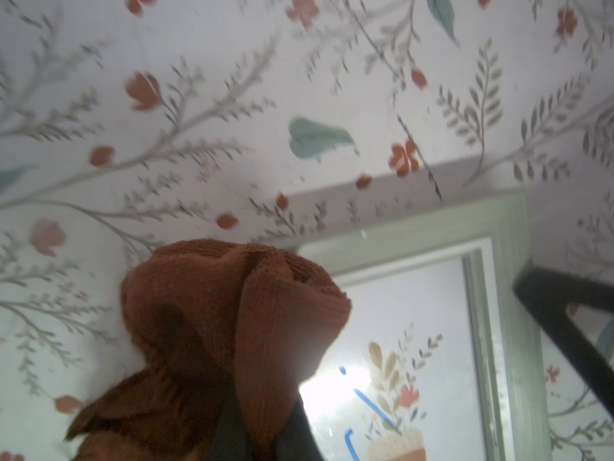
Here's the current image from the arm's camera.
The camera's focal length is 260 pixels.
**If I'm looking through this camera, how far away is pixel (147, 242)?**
0.102 m

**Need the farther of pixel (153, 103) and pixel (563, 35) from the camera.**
Pixel (563, 35)

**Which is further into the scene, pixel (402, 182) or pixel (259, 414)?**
Pixel (402, 182)

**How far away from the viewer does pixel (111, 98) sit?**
0.095 m

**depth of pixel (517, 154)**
0.137 m

